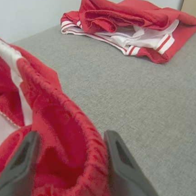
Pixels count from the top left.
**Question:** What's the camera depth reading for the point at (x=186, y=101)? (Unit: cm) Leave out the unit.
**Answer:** 28.0

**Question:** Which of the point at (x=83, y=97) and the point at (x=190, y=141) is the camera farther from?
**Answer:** point at (x=83, y=97)

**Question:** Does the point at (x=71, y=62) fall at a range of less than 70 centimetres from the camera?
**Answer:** yes

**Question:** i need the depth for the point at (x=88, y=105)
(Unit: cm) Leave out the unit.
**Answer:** 25.4

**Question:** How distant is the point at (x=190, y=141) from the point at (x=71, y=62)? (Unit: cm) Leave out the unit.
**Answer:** 19.2

